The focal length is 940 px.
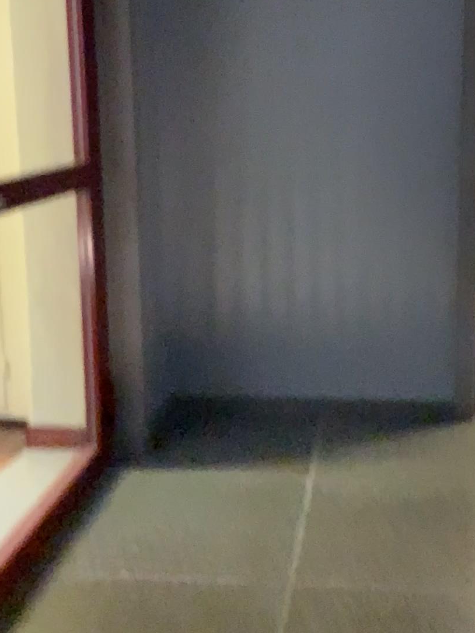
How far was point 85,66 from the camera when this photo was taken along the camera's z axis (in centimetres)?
317

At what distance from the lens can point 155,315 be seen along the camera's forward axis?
3.95 meters

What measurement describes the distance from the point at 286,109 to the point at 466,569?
1.87 metres

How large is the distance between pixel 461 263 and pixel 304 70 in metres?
0.98

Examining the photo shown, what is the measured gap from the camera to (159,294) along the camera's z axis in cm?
392

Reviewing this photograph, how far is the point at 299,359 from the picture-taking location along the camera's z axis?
3.88 metres

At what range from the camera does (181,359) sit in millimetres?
3965

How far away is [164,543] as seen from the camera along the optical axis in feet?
9.20

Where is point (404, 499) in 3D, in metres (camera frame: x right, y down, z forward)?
(0.54, 0.59, 3.05)

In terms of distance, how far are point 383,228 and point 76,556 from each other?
1.73m

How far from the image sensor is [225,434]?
365 centimetres

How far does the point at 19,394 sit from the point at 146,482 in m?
0.74

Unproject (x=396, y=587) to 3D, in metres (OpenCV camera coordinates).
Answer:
(0.42, 0.72, 2.54)

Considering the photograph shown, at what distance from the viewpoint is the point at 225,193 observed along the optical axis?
3761 mm

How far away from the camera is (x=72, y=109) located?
322 centimetres

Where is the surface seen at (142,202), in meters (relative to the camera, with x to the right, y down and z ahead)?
(-0.39, -0.46, 3.80)
